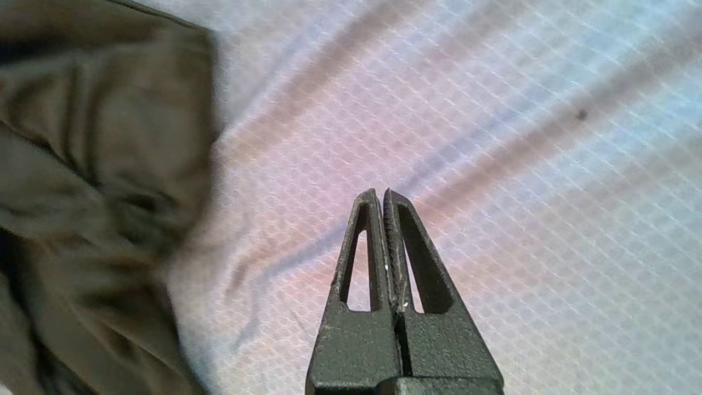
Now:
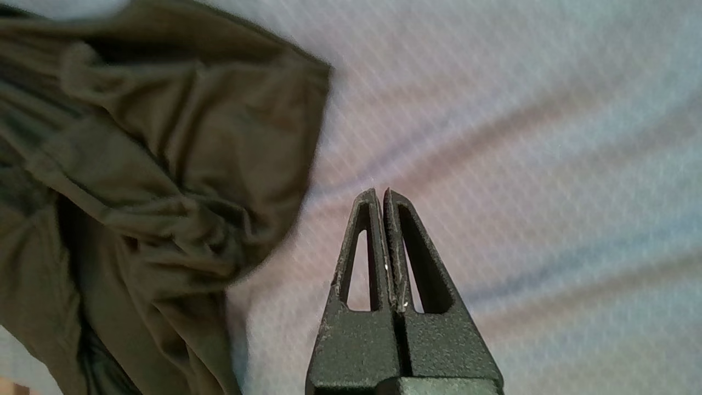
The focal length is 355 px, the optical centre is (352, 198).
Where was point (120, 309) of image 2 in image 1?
[68, 320]
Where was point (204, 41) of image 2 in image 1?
[81, 28]
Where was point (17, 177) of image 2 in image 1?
out of view
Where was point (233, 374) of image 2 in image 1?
[188, 362]
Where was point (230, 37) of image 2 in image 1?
[105, 19]
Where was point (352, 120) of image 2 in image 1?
[244, 82]
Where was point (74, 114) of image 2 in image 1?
out of view
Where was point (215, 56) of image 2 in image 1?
[97, 43]
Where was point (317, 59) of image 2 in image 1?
[194, 24]
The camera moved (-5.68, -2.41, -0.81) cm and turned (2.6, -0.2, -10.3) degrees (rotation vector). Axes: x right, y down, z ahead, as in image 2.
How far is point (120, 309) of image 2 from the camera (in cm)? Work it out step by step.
Match in image 1: (68, 320)
Lens distortion: small
With the camera's turn undone = (68, 320) rotated by (-2.6, 0.2, 10.3) degrees = (47, 284)
Parallax in x = 47 − 120 = -73 px
Pixels from centre = 47 − 352 = -305 px
Depth = (focal length × move right − pixels from centre × move ahead) / parallax = (355 × (-5.68) − (-305) × (-0.81)) / (-73) = (-2016.4 − 247.05) / (-73) = -2263.45 / (-73) = 31.0 cm
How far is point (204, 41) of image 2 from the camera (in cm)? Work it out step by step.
Match in image 1: (81, 28)
Lens distortion: small
With the camera's turn undone = (81, 28) rotated by (-2.6, 0.2, 10.3) degrees = (122, 4)
Parallax in x = 122 − 204 = -82 px
Pixels from centre = 122 − 352 = -230 px
Depth = (focal length × move right − pixels from centre × move ahead) / parallax = (355 × (-5.68) − (-230) × (-0.81)) / (-82) = (-2016.4 − 186.3) / (-82) = -2202.7 / (-82) = 26.9 cm
